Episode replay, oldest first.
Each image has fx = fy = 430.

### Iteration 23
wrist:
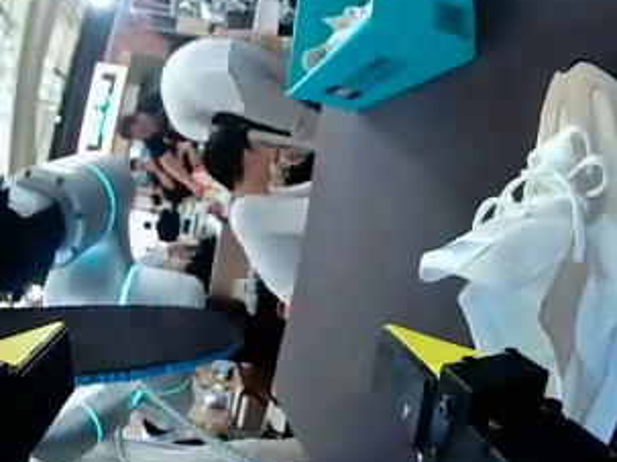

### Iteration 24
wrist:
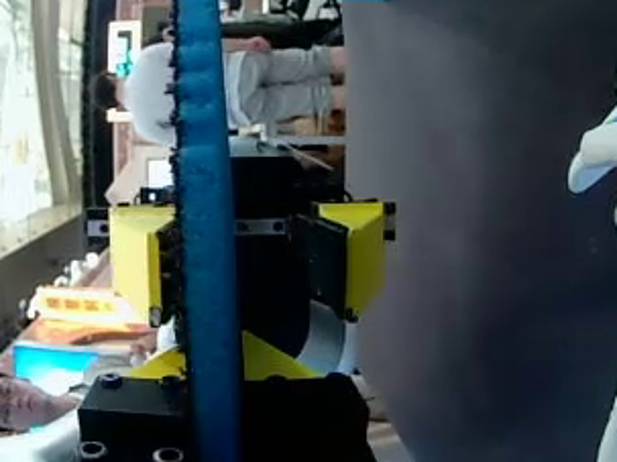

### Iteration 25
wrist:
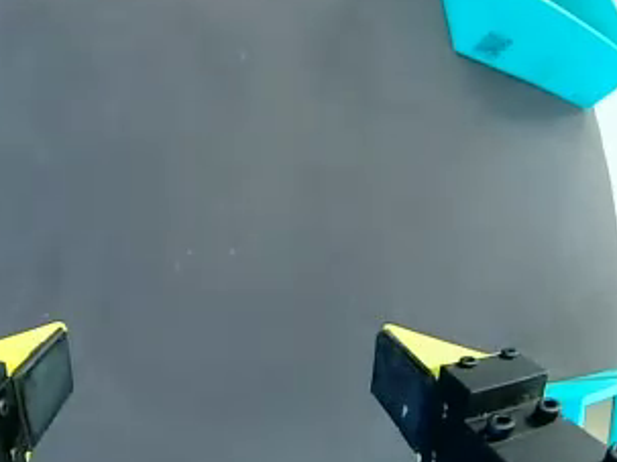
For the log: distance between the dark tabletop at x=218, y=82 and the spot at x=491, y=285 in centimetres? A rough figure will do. around 35 cm
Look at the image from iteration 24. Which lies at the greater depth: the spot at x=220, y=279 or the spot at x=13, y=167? the spot at x=13, y=167
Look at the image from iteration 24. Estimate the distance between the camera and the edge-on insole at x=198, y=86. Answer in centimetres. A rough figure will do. around 7 cm
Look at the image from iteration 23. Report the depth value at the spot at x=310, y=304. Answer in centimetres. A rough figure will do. around 89 cm
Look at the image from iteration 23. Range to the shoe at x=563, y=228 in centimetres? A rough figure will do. around 21 cm
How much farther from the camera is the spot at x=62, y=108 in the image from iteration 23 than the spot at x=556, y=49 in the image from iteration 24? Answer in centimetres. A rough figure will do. 542 cm
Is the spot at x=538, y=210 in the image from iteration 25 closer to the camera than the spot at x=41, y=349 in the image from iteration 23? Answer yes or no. no
